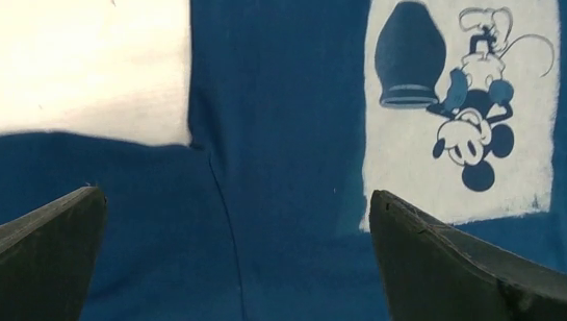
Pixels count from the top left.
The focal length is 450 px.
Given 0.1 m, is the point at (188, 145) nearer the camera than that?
no
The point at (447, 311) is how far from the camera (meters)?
0.093 m
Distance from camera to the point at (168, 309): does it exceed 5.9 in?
yes
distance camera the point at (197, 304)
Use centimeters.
29.0 cm
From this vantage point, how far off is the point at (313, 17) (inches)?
11.5 in
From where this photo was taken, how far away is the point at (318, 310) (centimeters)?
32.1 cm
